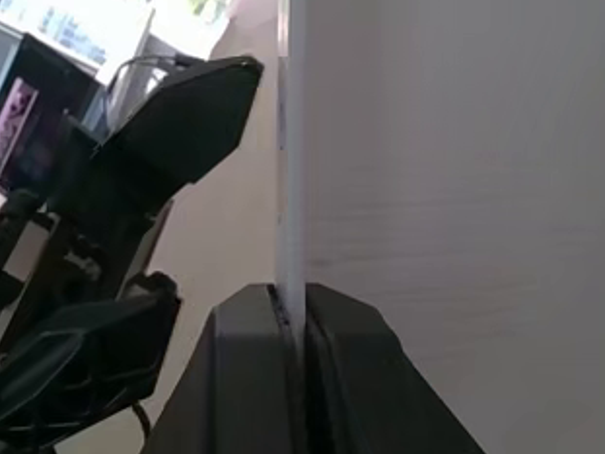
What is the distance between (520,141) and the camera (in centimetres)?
12.8

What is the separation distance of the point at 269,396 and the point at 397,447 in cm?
1.2

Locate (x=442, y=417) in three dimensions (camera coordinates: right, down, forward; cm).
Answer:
(1.3, 1.7, 7.1)

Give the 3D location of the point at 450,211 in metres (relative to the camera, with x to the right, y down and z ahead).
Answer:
(0.023, -0.002, 0.123)

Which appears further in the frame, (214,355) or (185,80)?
(185,80)

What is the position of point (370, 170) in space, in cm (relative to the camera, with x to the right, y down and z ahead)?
(1.0, -0.9, 12.1)

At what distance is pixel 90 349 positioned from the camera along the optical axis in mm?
190

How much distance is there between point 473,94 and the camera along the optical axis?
127 millimetres

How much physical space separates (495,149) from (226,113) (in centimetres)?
11.5

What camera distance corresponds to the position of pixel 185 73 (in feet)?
0.74

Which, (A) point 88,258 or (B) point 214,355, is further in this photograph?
(A) point 88,258

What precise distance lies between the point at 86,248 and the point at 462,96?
0.415 ft

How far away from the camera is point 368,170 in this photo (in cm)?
12.1

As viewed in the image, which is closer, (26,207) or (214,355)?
(214,355)

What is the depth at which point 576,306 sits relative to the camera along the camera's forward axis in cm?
12.5

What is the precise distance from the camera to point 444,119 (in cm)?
12.5

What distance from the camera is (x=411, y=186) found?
0.400 feet

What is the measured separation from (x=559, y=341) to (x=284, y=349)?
0.06 m

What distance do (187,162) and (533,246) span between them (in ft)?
0.44

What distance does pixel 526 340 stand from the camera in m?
0.12
